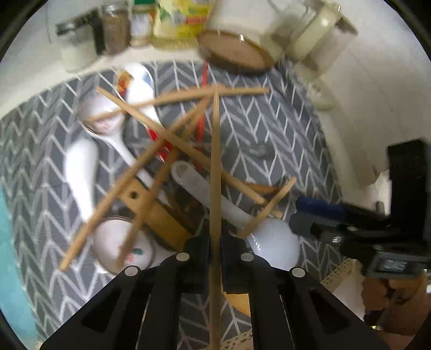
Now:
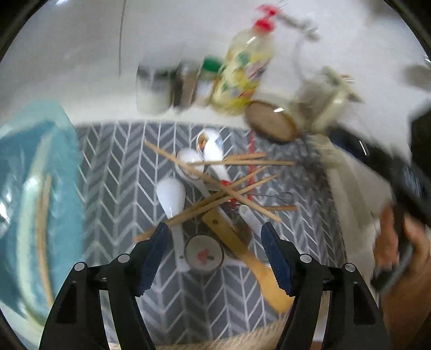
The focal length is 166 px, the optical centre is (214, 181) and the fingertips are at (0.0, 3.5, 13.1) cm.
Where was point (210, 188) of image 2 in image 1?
[133, 145]
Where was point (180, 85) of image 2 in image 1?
[101, 27]
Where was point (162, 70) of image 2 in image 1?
[78, 18]
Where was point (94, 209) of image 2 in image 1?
[16, 202]
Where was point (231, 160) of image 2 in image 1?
[163, 99]
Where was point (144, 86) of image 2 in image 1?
[63, 42]
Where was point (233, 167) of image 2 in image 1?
[172, 108]
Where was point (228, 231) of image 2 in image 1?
[154, 209]
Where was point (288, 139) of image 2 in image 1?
[258, 69]
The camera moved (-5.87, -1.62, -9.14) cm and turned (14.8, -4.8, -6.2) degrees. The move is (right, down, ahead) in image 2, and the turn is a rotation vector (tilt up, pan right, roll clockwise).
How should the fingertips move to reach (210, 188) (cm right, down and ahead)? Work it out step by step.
In image 1: (133, 145)
Lens distortion: too large to triangulate
Depth: about 25.0 cm
Right of the camera = (x - centre x) * depth / focal length = (210 - 214) * 25.0 / 166 = -0.6 cm
Down from the camera = (y - centre y) * depth / focal length = (188 - 181) * 25.0 / 166 = 1.1 cm
From the fingertips = (right, down, depth) - fingertips = (-0.6, 1.1, 25.0) - (0.0, 3.5, 13.1) = (-0.6, -2.4, 11.9) cm
Between the fingers? no
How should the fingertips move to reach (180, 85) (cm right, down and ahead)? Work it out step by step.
In image 1: (101, 27)
Lens distortion: too large to triangulate
Depth: about 25.6 cm
Right of the camera: about -6.0 cm
Down from the camera: about -17.2 cm
From the fingertips = (right, down, depth) - fingertips = (-6.0, -17.2, 25.6) - (0.0, 3.5, 13.1) = (-6.0, -20.7, 12.5) cm
Between the fingers? no
